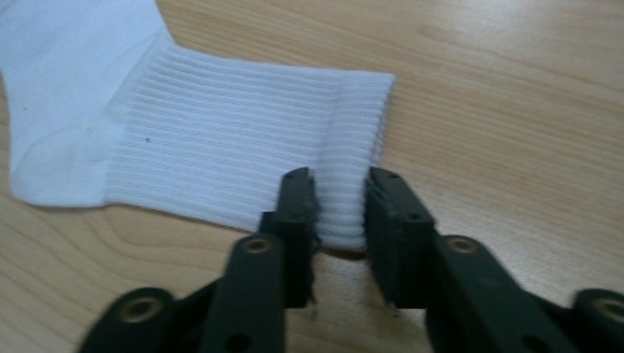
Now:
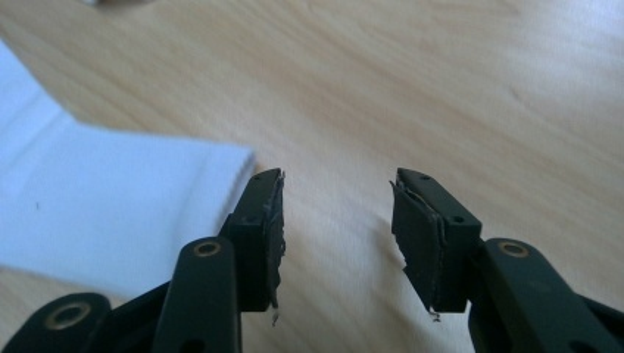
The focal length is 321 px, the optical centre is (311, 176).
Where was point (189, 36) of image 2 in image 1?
out of view
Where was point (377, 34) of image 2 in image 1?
out of view
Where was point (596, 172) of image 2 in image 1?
[308, 37]
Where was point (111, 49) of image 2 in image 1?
out of view
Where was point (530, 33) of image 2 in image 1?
out of view
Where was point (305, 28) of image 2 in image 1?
out of view
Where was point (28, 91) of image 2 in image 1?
out of view
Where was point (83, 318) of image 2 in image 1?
on the gripper
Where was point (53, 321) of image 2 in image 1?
on the gripper
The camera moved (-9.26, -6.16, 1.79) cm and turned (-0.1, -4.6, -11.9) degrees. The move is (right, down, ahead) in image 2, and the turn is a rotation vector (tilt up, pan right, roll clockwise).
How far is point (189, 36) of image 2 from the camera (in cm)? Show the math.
In image 1: out of view, so can't triangulate
Depth ≈ 18.3 cm
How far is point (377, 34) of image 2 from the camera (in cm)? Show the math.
In image 1: out of view, so can't triangulate
Depth ≈ 17.1 cm
